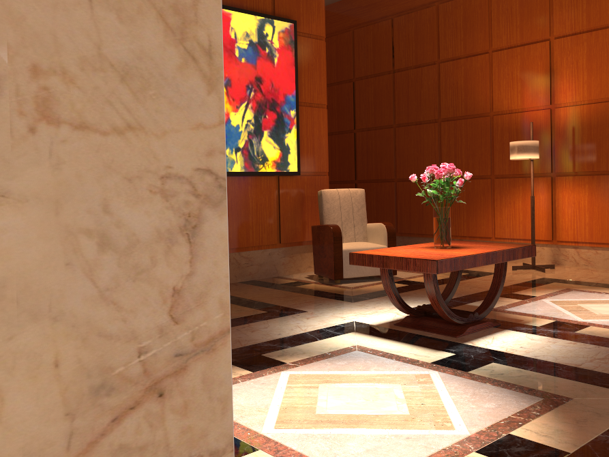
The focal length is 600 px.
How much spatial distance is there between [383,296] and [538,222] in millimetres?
2929

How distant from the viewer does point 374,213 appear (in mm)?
9294

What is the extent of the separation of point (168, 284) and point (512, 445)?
207cm

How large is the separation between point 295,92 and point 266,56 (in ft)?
1.76

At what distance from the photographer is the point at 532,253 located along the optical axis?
430 cm

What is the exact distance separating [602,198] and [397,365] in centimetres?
456

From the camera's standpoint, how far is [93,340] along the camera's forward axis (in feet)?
1.76

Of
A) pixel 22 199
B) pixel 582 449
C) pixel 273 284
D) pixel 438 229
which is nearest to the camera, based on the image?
pixel 22 199

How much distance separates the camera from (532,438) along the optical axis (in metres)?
2.34

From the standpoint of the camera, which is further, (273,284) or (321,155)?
(321,155)

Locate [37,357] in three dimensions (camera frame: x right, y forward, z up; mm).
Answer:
(-222, 505, -107)

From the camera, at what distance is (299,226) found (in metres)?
6.93

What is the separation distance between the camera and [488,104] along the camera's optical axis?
304 inches

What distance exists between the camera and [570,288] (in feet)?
18.5

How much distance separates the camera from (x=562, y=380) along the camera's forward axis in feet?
9.92

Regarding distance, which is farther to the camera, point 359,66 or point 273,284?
point 359,66

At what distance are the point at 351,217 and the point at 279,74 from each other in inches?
69.6

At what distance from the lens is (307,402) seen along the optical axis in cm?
279

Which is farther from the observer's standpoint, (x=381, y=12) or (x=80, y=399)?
(x=381, y=12)

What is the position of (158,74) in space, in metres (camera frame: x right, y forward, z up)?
(-0.14, 0.57, 0.15)

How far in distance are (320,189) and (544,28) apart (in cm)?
327

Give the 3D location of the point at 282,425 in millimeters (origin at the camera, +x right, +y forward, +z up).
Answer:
(-90, 2524, -810)

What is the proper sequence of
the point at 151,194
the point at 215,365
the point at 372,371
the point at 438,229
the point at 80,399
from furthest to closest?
1. the point at 438,229
2. the point at 372,371
3. the point at 215,365
4. the point at 151,194
5. the point at 80,399
